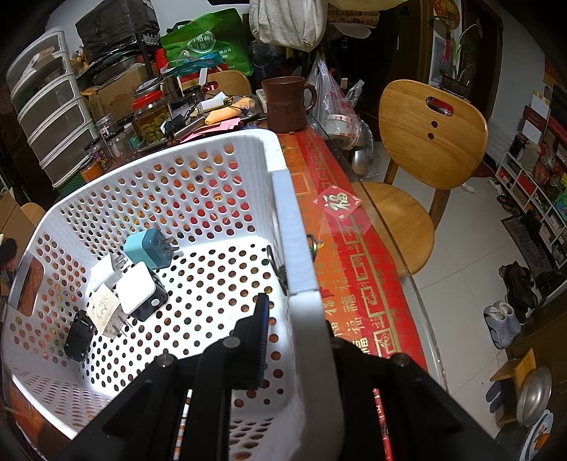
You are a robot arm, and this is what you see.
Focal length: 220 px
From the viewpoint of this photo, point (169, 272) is 23 cm away.
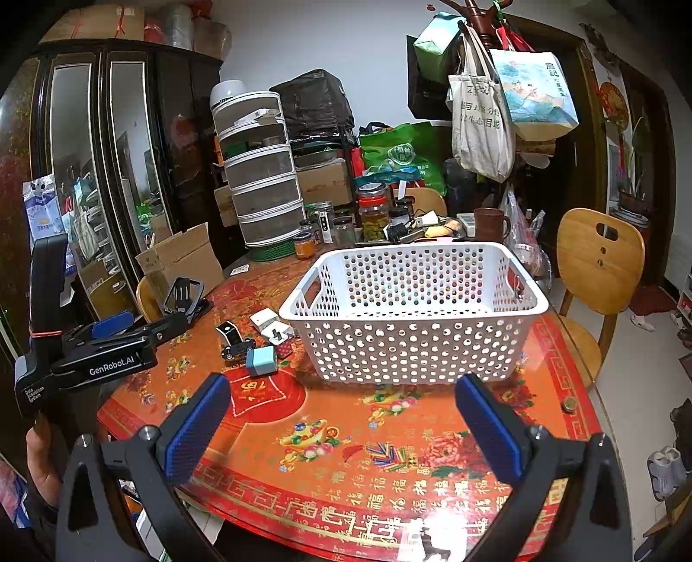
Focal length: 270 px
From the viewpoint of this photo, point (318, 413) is 33 cm away.
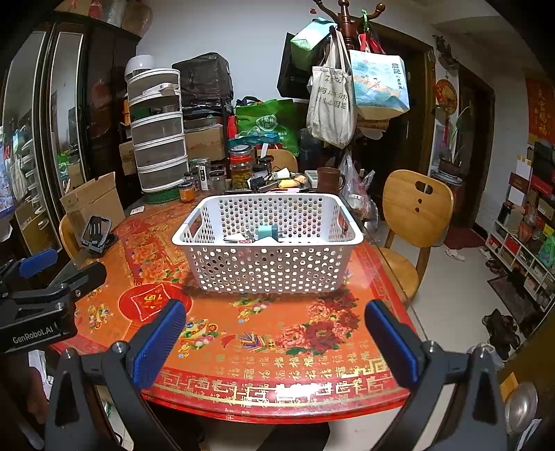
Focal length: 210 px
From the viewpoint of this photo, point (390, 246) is 116 cm away.
